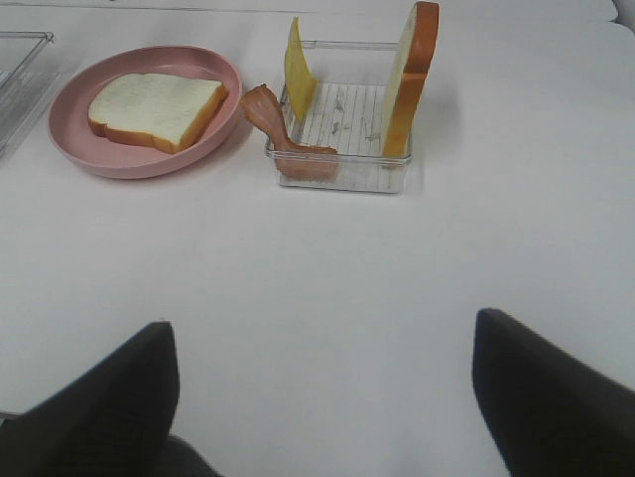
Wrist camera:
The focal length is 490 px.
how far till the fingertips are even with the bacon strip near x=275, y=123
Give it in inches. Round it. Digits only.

14

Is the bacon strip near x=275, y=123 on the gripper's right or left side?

left

